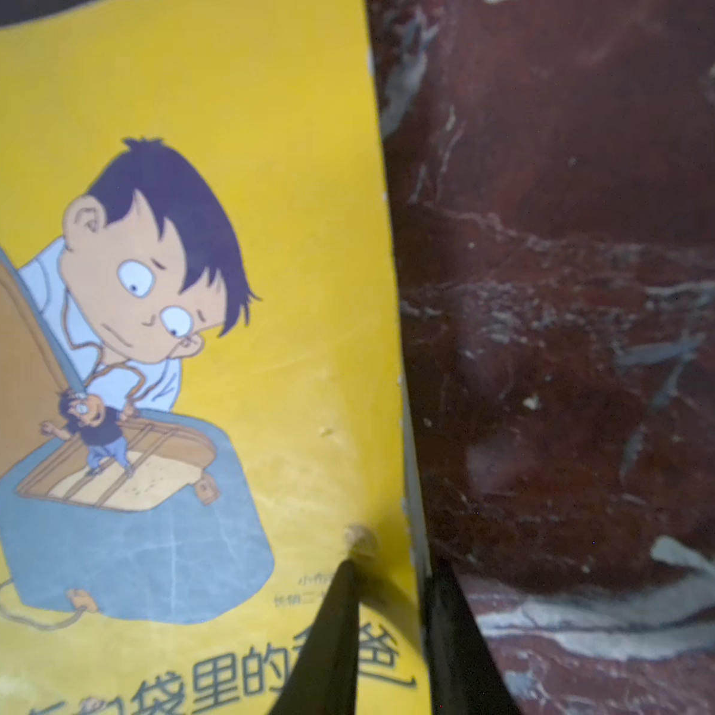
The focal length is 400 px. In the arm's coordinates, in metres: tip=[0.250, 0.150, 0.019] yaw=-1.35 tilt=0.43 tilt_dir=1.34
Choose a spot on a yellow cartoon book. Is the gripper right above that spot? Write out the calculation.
Yellow cartoon book: pixel (117, 418)
Spot straight below the gripper: (393, 580)
Gap right in the picture ≈ -0.071 m
Gap up in the picture ≈ 0.031 m
Picture right, in the arm's axes = (cos(yaw), sin(yaw)) = (cos(-1.35), sin(-1.35)) = (0.219, -0.976)
Picture up, in the arm's axes = (-sin(yaw), cos(yaw)) = (0.976, 0.219)
Move = gap right * picture right + gap up * picture up = -0.071 * (0.219, -0.976) + 0.031 * (0.976, 0.219) = (0.015, 0.076) m
New position = tip + move = (0.250, 0.150) + (0.015, 0.076) = (0.265, 0.226) m
Distance to move = sqrt(0.015^2 + 0.076^2) = 0.077 m
Lined up (within 0.02 m)? 0.077 >= 0.02, so no
